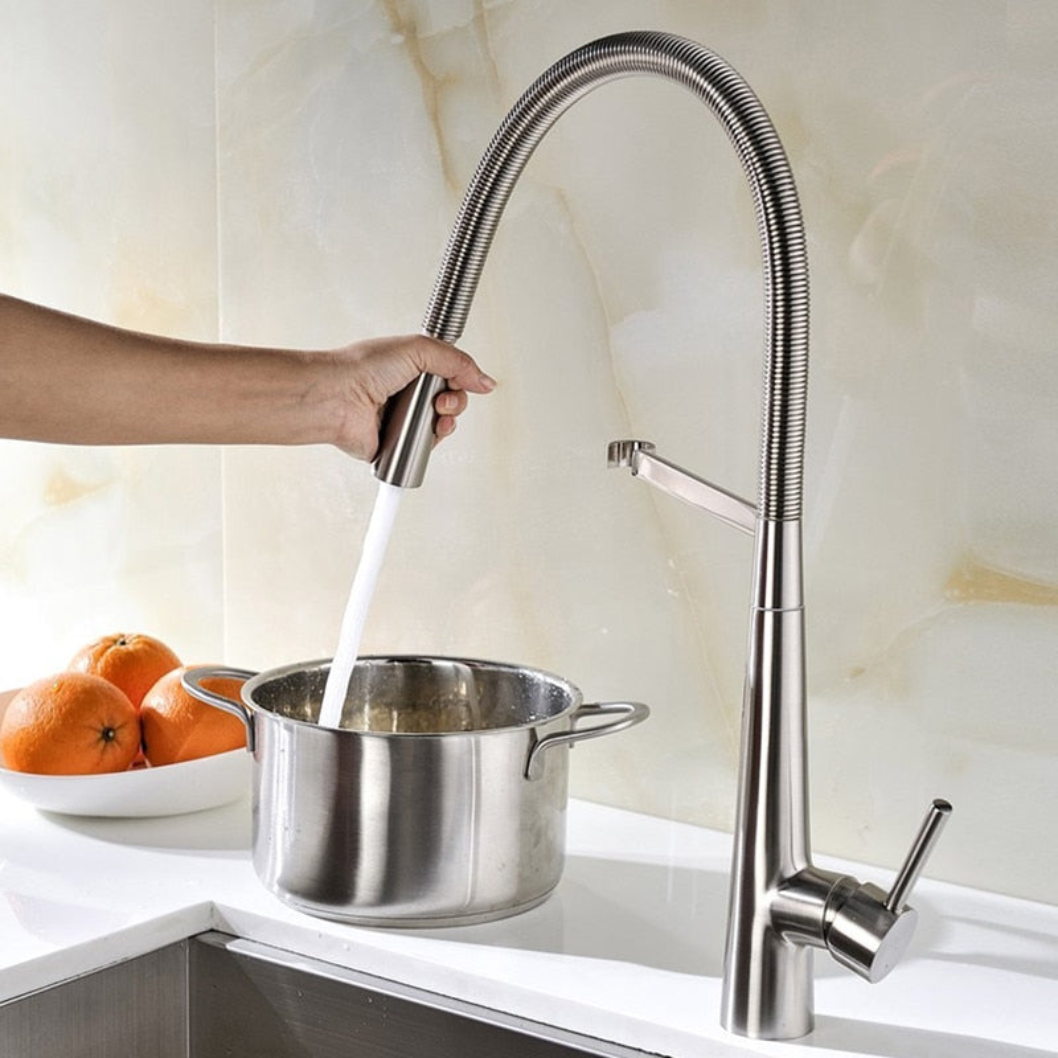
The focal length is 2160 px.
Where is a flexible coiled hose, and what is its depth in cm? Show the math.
Position in the image: (765, 199)
Opposite edges: (534, 83), (800, 512)
Size in pixels = √((800 - 534)² + (512 - 83)²) = 505 px
Physical size ≈ 26.6 cm
Distance from the camera = focal length · physical size / size in pixels = 2160 · 26.6 / 505 = 113.8 cm
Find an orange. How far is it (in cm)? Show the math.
Position in the image: (127, 661)
Opposite edges: (74, 657), (179, 665)
Size in pixels = √((179 - 74)² + (665 - 657)²) = 105 px
Physical size ≈ 7.5 cm
Distance from the camera = focal length · physical size / size in pixels = 2160 · 7.5 / 105 = 154.3 cm
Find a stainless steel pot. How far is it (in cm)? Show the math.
Position in the image: (410, 787)
Opposite edges: (255, 787), (648, 712)
Size in pixels = √((648 - 255)² + (787 - 712)²) = 400 px
Physical size ≈ 23.4 cm
Distance from the camera = focal length · physical size / size in pixels = 2160 · 23.4 / 400 = 126.4 cm
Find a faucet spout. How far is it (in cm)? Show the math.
Position in the image: (771, 667)
Opposite edges: (589, 48), (811, 1024)
Size in pixels = √((811 - 589)² + (1024 - 48)²) = 1001 px
Physical size ≈ 52.3 cm
Distance from the camera = focal length · physical size / size in pixels = 2160 · 52.3 / 1001 = 112.9 cm
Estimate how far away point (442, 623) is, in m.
1.595
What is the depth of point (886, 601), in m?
1.373
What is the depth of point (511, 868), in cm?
127.8
